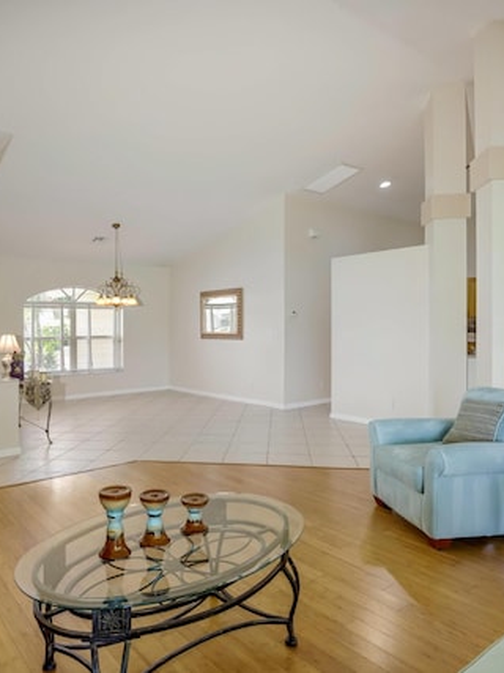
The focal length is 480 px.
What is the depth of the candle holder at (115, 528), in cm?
191.2
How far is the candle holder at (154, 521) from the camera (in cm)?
201.2
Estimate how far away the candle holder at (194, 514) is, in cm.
213.5
